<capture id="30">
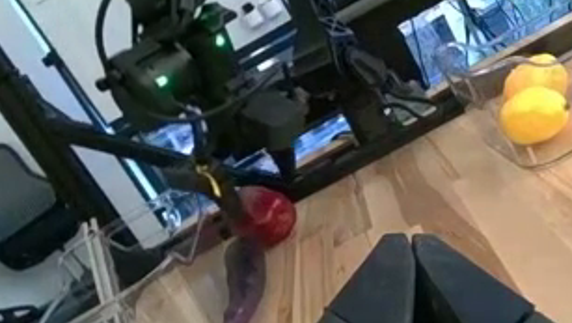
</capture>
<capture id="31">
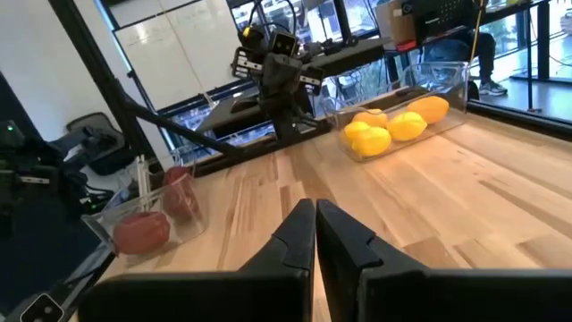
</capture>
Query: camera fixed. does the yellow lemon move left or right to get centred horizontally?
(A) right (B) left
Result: (B) left
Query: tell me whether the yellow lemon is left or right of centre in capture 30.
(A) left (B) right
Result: (B) right
